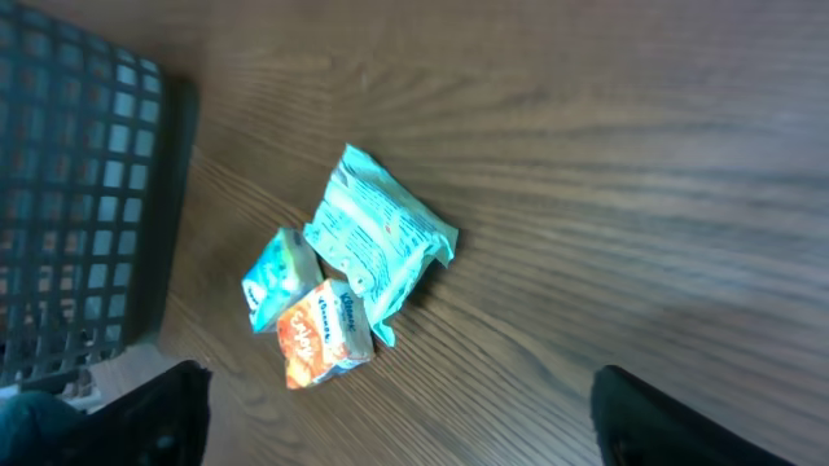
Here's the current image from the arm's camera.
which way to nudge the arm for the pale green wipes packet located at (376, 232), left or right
Left.
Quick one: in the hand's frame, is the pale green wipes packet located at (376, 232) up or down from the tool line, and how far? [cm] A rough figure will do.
Down by 3 cm.
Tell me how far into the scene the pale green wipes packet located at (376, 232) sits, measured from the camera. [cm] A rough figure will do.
Roughly 24 cm.
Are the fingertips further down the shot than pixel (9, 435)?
No.
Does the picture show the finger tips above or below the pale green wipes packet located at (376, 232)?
Below.
